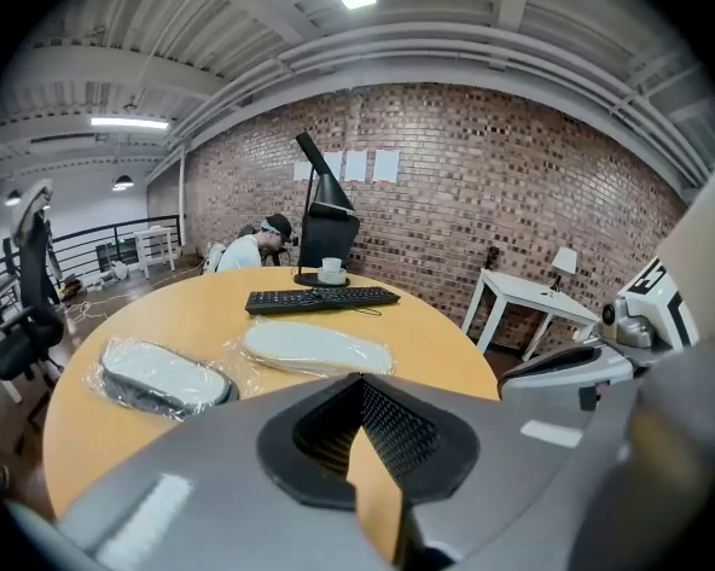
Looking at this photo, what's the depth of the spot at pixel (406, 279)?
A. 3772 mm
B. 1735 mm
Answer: B
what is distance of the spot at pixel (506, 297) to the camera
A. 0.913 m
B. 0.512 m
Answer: A
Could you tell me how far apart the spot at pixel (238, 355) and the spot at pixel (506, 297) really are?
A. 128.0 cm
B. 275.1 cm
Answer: A
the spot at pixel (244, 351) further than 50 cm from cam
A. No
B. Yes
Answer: A
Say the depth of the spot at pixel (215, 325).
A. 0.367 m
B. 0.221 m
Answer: A
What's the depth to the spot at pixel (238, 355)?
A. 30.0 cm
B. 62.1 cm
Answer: A
